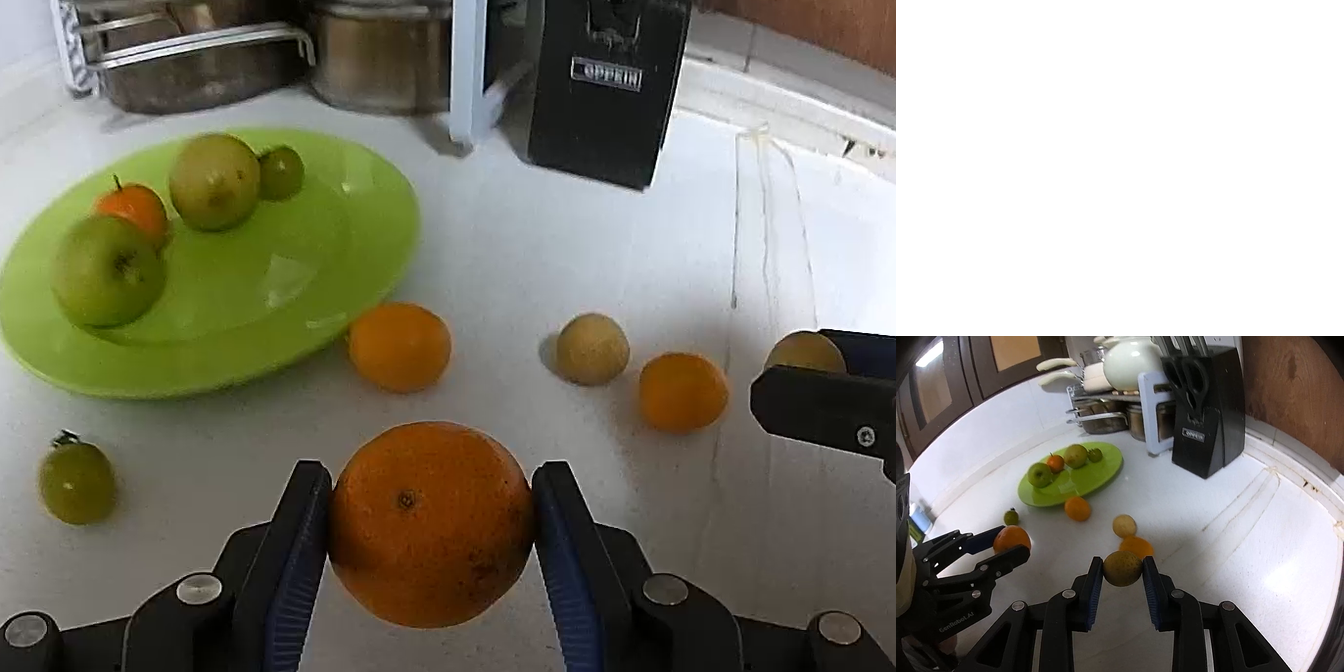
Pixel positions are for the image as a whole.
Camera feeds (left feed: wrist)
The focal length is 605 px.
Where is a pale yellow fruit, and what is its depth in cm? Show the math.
Pixel: (592, 349)
Endpoints: (555, 349), (628, 349)
Apparent size = 628 − 555 = 73 px
Real size ≈ 2.9 cm
Depth = focal length × real size ÷ apparent size = 605 × 2.9 ÷ 73 = 24.0 cm
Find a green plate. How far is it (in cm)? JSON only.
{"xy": [300, 285], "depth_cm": 26.9}
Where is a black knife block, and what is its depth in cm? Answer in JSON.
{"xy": [610, 19], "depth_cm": 30.2}
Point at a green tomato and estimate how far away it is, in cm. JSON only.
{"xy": [76, 481], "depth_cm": 17.1}
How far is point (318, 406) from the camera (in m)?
0.227
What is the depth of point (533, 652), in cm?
15.7
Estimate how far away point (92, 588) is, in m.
0.163
